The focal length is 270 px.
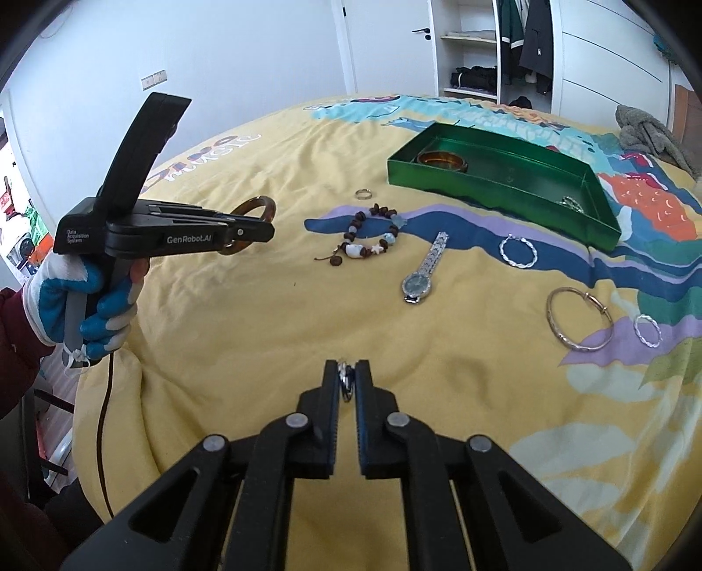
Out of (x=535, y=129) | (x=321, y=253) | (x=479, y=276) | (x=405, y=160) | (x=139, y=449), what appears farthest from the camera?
(x=535, y=129)

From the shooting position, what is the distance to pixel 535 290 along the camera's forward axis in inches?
7.38

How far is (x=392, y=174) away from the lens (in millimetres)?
308

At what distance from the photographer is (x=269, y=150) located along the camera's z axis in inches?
19.68

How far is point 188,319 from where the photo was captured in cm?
22.3

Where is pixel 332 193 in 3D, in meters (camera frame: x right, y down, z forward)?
(-0.019, -0.130, 0.326)

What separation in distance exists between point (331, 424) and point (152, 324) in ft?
0.812

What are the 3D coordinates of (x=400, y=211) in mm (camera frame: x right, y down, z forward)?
(57, -91, 275)

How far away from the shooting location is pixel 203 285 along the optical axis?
0.821 ft

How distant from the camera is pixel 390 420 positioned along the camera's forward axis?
0.258 feet

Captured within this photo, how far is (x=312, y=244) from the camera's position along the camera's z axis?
0.267 meters

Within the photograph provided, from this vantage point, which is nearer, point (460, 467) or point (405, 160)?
point (460, 467)

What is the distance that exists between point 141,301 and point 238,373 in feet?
0.615

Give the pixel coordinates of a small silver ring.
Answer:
(346, 378)

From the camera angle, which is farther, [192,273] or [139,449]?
[192,273]

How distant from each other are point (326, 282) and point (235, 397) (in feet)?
0.387

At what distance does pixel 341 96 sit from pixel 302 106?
25.6 centimetres

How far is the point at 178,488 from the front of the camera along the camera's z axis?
0.154 feet
